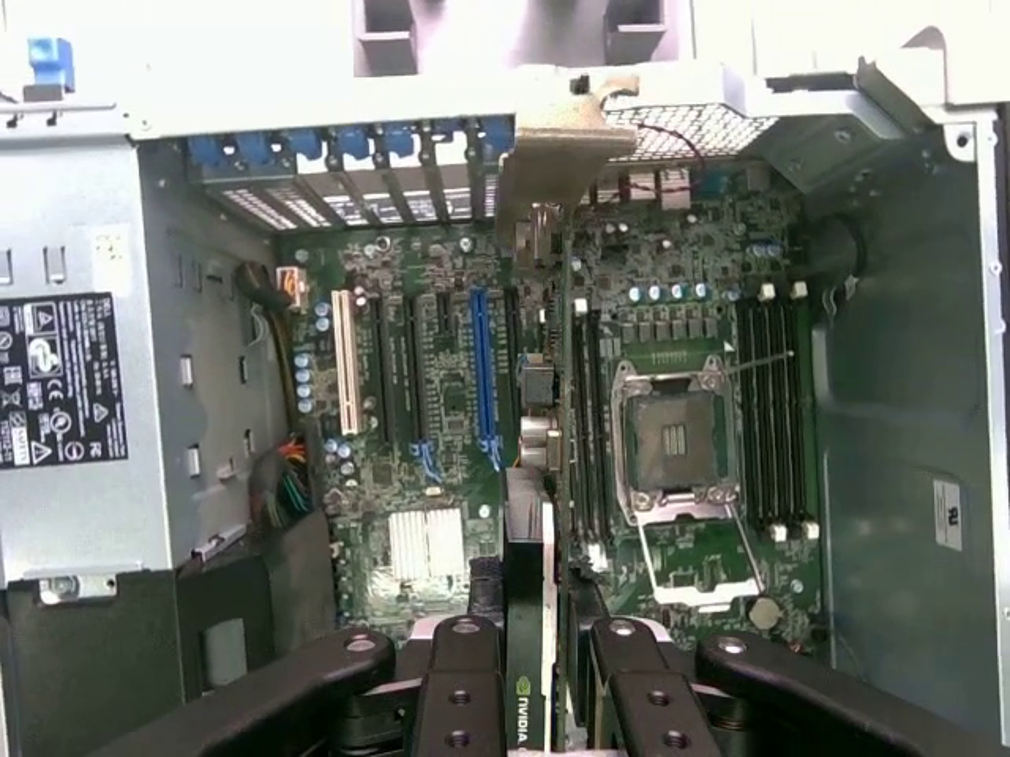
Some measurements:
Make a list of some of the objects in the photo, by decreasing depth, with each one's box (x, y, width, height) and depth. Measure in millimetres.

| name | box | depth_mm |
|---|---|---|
| green motherboard | [278, 172, 544, 479] | 383 |
| white heat sink | [388, 508, 78, 72] | 381 |

